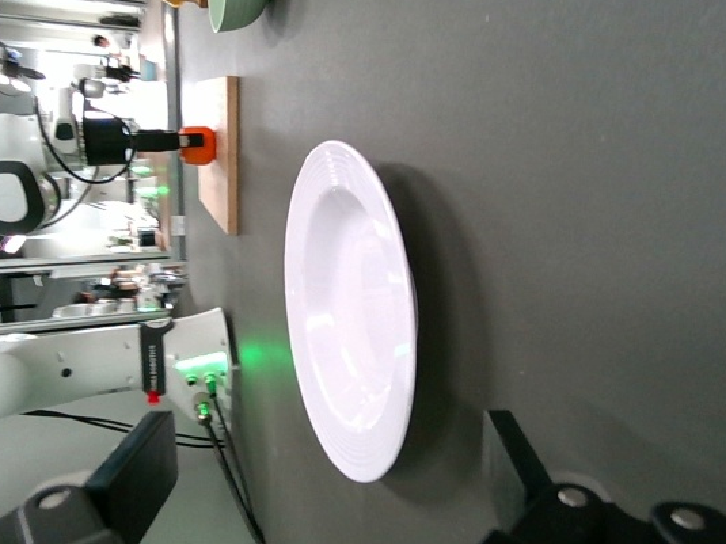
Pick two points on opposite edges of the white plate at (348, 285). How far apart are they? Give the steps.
Actual size ≈ 20.5 cm
Edges: (336, 142), (367, 481)
Apparent size = √((367 − 336)² + (481 − 142)²) = 340 px
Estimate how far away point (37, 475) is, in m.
0.836
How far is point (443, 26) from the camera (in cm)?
27.7
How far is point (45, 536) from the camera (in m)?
0.093
